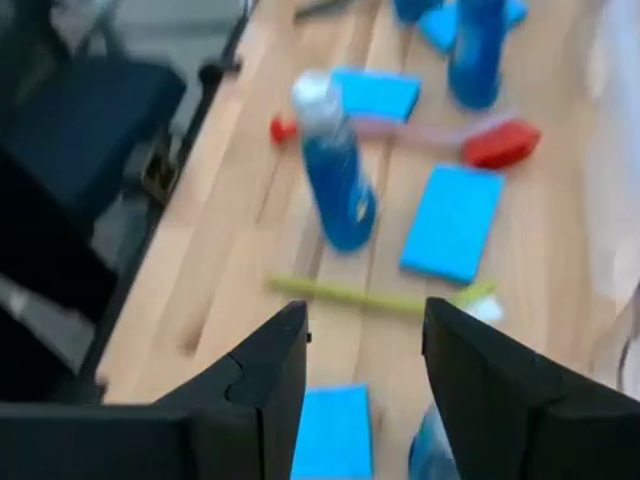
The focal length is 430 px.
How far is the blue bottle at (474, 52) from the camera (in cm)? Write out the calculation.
True size ≈ 4.6 cm
Opposite edges: (452, 49), (500, 56)
Size in pixels = √((500 - 452)² + (56 - 49)²) = 49 px
Depth = focal length · true size / size in pixels = 430 · 4.6 / 49 = 40.4 cm
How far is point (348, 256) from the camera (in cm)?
39.4
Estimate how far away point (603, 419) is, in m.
0.047
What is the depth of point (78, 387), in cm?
38.5
